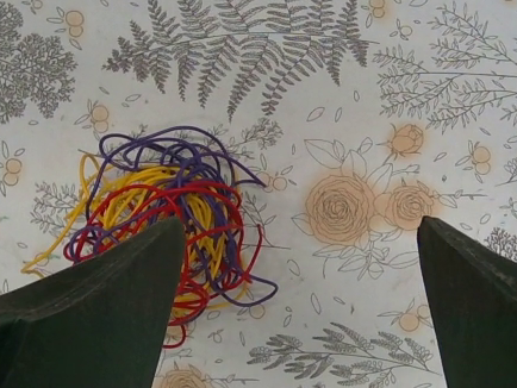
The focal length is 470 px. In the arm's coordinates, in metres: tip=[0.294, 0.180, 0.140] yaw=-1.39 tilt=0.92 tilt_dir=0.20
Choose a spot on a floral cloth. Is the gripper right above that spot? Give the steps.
Floral cloth: pixel (459, 54)
Where the gripper would land: (309, 213)
Offset right in the image ≈ 0.088 m
Offset up in the image ≈ 0.094 m
Image right, in the arm's axes = (cos(yaw), sin(yaw)) = (cos(-1.39), sin(-1.39)) = (0.180, -0.984)
Image up, in the arm's axes = (-sin(yaw), cos(yaw)) = (0.984, 0.180)
Move = offset right × image right + offset up × image up = 0.088 × (0.180, -0.984) + 0.094 × (0.984, 0.180) = (0.108, -0.070) m
New position = tip + move = (0.294, 0.180) + (0.108, -0.070) = (0.402, 0.110) m
Distance to move = √(0.108² + (-0.070)²) = 0.129 m
Lined up (within 0.02 m)? 0.129 ≥ 0.02, so no
